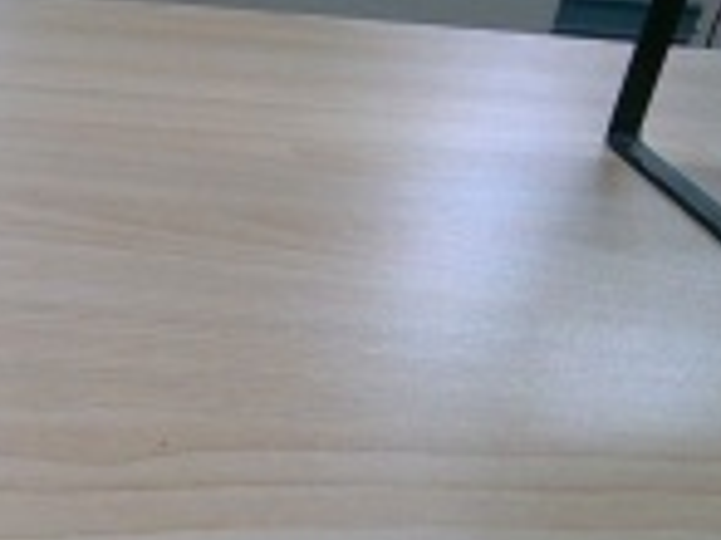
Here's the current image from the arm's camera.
the spot at 282,434 camera range (mm) ... 250
farther item, the spot at 218,439 vs the spot at 66,193 ... spot at 66,193
more distant of the spot at 483,218 / the spot at 512,360 ... spot at 483,218
